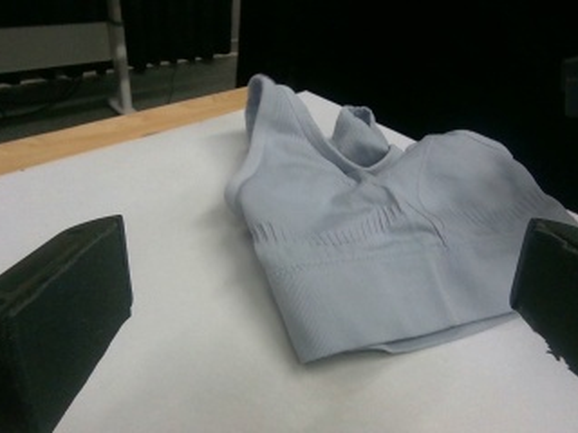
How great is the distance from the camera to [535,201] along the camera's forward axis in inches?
14.73

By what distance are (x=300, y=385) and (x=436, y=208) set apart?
20.1 cm

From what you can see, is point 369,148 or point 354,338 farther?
point 369,148

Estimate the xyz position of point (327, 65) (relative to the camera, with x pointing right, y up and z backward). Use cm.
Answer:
(12.1, 47.4, -123.5)

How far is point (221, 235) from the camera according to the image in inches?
12.62

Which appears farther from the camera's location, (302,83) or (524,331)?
(302,83)

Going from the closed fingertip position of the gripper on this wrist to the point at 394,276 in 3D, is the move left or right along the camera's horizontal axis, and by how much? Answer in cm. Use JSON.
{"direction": "right", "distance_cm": 6.8}

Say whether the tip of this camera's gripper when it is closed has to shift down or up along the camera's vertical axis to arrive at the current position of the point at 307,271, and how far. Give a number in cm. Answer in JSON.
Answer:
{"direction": "down", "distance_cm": 2.8}

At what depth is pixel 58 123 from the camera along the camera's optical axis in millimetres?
1639

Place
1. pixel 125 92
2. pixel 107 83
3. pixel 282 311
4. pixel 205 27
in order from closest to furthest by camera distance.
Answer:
pixel 282 311 < pixel 125 92 < pixel 107 83 < pixel 205 27

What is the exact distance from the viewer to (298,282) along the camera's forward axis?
251 mm

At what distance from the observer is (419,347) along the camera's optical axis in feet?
0.86

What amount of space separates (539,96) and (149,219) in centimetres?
70.5

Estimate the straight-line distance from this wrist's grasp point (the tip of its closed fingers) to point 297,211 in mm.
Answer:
185

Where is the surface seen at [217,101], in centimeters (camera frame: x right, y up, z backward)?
(-10.6, 17.0, -58.0)

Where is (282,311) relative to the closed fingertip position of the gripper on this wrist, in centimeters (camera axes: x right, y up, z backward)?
(-1.2, -5.1, -13.1)

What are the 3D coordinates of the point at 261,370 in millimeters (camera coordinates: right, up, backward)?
(-17, -92, -234)

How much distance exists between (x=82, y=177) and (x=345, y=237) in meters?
0.25

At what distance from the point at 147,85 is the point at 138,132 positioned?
181.2 centimetres

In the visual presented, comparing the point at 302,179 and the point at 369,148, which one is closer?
the point at 302,179

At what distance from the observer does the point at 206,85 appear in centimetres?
218.4

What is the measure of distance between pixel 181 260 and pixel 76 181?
5.58 inches

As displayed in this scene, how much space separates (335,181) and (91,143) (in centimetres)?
28.6

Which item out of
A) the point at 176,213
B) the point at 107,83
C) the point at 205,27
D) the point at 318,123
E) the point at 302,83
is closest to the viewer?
the point at 176,213

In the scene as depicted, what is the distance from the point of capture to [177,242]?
307 mm

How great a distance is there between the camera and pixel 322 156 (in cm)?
38.5

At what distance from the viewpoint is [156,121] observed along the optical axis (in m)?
0.50
